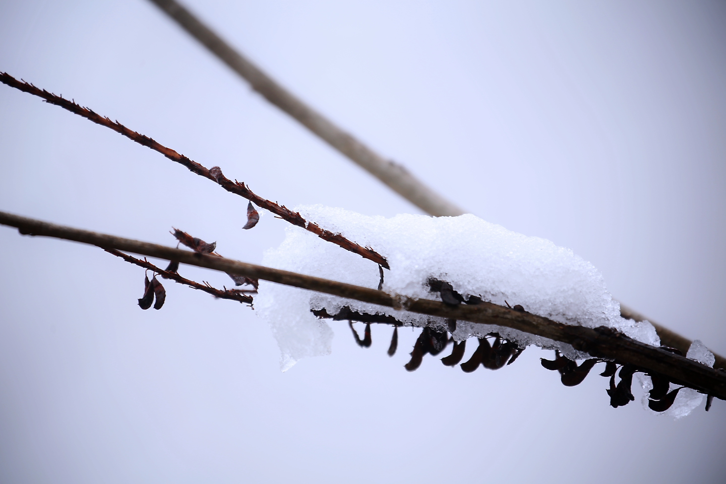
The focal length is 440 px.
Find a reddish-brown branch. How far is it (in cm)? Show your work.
Pixel: (185, 281)
Opposite edges: (104, 249), (250, 303)
Apparent size = √((250 − 104)² + (303 − 249)²) = 156 px
Physical size ≈ 4.3 cm
Depth = focal length × physical size ÷ apparent size = 440 × 4.3 ÷ 156 = 12.1 cm
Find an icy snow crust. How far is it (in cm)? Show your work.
Pixel: (423, 260)
Opposite edges: (261, 281), (653, 327)
Apparent size = √((653 − 261)² + (327 − 281)²) = 395 px
Physical size ≈ 11.3 cm
Depth = focal length × physical size ÷ apparent size = 440 × 11.3 ÷ 395 = 12.6 cm
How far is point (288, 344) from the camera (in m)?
0.128
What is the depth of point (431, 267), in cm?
12.2
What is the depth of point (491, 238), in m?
0.133
